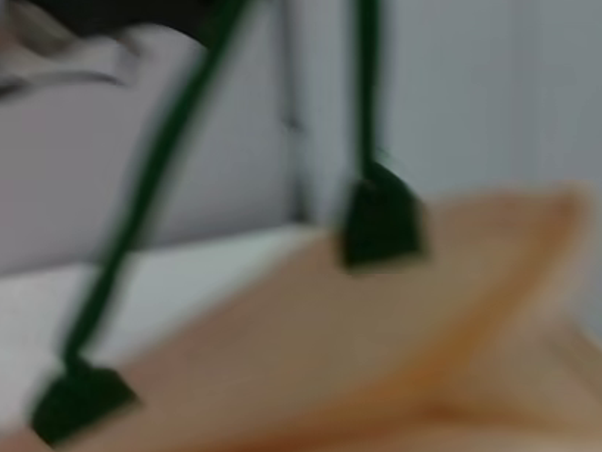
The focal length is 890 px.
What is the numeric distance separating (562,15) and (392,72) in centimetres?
24.0

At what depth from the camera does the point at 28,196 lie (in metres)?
0.874

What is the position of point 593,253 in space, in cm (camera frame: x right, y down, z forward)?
(19.7, 1.9, 60.5)

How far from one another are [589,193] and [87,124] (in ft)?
1.642

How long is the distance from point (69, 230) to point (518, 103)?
0.471 metres

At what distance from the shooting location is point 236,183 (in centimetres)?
98.0

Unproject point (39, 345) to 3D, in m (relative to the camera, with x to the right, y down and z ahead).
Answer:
(-0.217, 0.099, 0.735)

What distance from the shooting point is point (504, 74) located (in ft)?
2.191

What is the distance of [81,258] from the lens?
0.915 meters

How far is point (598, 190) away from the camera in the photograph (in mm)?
586

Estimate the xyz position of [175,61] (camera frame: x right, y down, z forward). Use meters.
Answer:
(-0.127, -0.167, 0.911)

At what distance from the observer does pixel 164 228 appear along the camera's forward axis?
3.139 ft

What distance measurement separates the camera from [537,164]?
646 millimetres

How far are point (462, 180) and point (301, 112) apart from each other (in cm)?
30.5

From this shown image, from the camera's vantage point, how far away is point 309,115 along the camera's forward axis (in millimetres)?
1009

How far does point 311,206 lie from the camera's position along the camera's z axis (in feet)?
3.409
